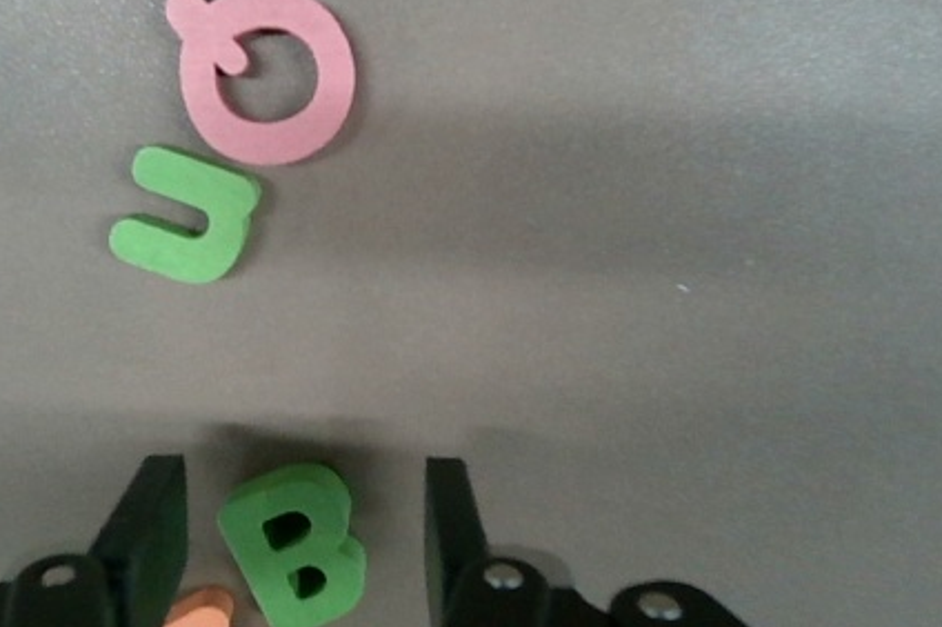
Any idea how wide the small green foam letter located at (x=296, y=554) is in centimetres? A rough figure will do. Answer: 2 centimeters or so.
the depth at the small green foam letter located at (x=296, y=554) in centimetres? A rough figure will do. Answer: About 17 centimeters.
